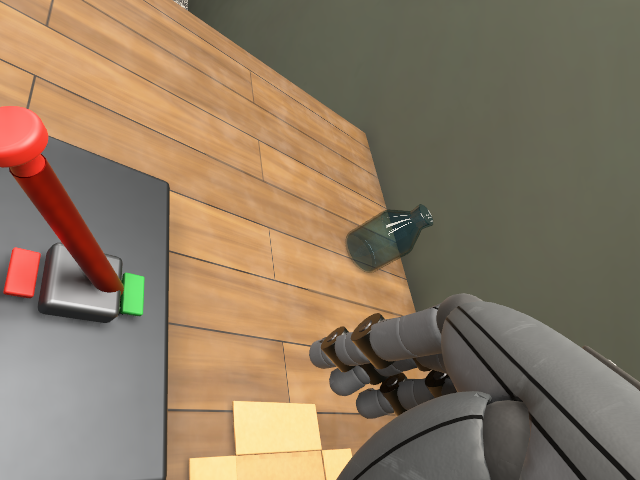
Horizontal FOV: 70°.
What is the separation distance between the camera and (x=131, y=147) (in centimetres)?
56.7

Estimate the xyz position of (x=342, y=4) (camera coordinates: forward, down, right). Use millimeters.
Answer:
(1377, -712, 68)

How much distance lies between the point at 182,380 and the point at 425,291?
0.56 m

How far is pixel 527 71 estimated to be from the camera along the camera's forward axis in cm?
88.2

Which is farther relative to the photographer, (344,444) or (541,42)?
(541,42)

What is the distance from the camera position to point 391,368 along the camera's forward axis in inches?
6.64

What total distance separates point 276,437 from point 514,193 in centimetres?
60.0

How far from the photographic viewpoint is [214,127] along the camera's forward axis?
2.325 ft

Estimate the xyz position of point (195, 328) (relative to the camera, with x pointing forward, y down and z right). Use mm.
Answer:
(512, 100, -140)

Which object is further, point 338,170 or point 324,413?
point 338,170

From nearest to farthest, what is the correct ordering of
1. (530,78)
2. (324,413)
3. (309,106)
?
(324,413) < (530,78) < (309,106)

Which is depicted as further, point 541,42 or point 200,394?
point 541,42

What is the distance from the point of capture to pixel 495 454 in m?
0.07

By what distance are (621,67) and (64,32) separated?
33.41 inches

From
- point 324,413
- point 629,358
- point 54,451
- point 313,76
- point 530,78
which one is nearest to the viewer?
point 54,451

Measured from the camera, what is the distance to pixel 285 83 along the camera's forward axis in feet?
3.14

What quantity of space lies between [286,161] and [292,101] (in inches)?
7.56

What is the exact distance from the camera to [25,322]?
35.3 centimetres

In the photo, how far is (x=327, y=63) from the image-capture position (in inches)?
53.05

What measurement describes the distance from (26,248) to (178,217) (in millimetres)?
205

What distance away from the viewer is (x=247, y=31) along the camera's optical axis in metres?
1.77

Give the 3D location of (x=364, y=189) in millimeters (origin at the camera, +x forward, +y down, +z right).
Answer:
(998, -111, 98)

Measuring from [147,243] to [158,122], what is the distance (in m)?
0.23
